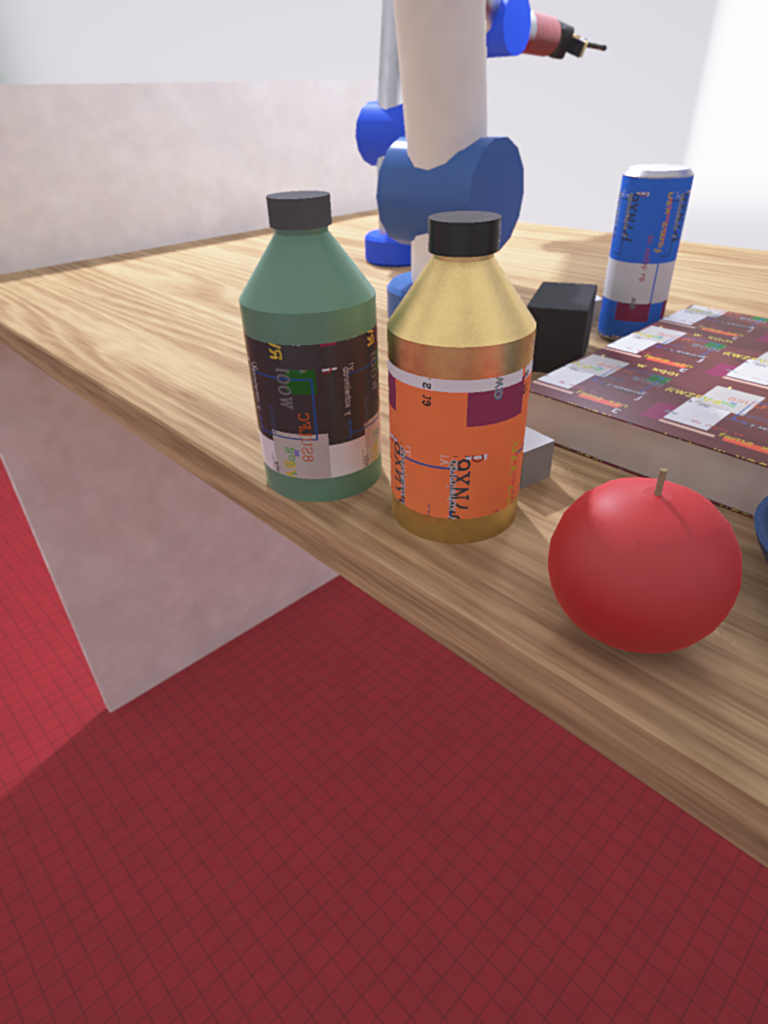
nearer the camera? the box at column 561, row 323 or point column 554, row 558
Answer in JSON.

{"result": "point column 554, row 558"}

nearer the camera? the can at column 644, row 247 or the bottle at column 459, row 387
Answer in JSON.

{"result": "bottle"}

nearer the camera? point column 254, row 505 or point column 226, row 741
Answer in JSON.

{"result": "point column 254, row 505"}

